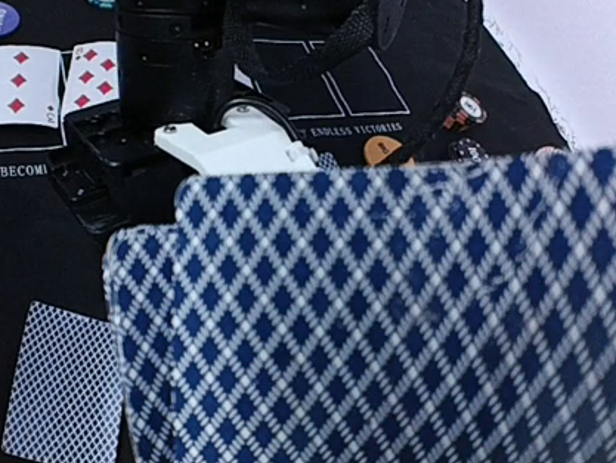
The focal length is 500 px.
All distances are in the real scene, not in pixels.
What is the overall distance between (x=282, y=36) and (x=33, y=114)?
9.57 inches

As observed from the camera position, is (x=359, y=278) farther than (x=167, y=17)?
No

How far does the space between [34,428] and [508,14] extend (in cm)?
74.5

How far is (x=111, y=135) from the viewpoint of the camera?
218 millimetres

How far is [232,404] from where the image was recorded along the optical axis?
0.051 metres

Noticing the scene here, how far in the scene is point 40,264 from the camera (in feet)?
0.865

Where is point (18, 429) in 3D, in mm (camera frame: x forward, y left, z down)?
(211, 147, 98)

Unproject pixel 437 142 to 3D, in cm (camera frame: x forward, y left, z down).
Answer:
(45.8, -12.1, -8.4)

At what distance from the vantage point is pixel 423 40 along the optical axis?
54.8 cm

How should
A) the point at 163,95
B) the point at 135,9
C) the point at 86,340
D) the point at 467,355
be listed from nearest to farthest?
the point at 467,355, the point at 135,9, the point at 163,95, the point at 86,340

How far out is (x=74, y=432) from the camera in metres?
0.227

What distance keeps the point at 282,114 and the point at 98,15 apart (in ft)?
0.825

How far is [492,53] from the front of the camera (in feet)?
1.995

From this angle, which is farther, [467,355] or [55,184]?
[55,184]

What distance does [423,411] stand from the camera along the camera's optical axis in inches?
1.90

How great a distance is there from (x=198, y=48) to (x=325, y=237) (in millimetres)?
176

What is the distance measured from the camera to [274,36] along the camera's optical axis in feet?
1.463

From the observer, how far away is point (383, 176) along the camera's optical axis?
4.8 centimetres

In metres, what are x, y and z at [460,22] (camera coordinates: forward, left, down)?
(0.615, -0.201, -0.280)

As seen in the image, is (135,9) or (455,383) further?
(135,9)

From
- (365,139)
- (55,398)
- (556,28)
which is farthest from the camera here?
(556,28)

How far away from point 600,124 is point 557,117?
2.31 inches

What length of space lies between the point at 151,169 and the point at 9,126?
15.8 cm
